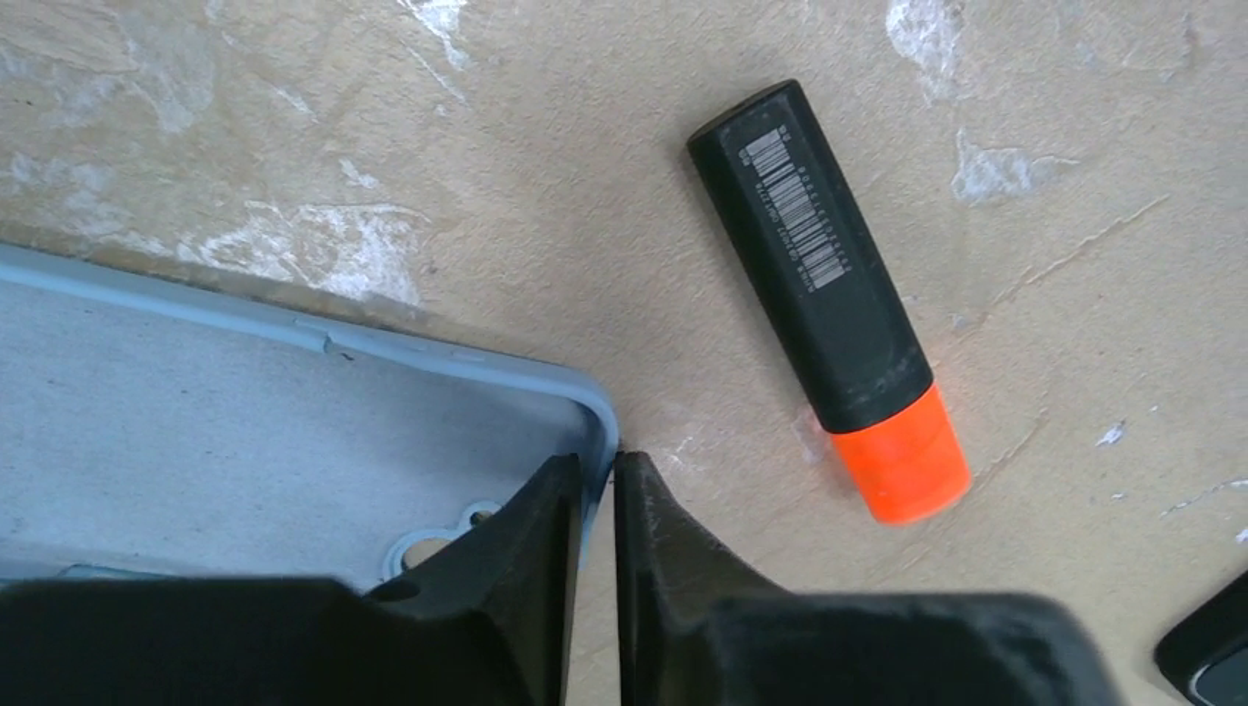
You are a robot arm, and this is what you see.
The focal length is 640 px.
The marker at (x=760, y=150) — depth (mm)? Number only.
117
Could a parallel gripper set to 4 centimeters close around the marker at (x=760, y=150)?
yep
